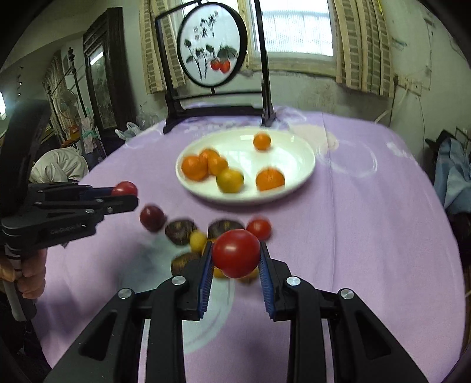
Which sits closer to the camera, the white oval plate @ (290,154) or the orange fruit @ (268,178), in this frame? The orange fruit.
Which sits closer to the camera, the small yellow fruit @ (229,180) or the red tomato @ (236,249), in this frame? The red tomato.
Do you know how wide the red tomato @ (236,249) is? 2.8 centimetres.
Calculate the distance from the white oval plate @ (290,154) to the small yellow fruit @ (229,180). 16.0 centimetres.
